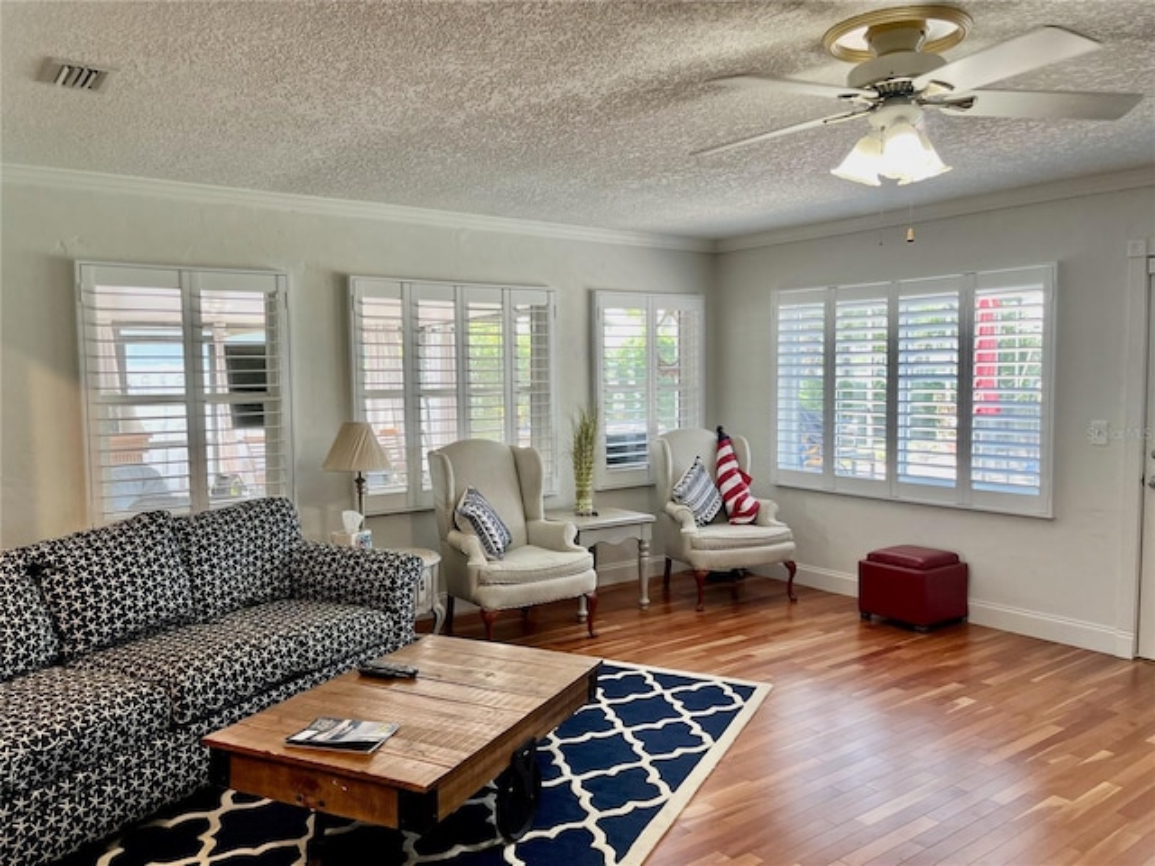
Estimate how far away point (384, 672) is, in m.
3.146
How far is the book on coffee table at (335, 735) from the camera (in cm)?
259.0
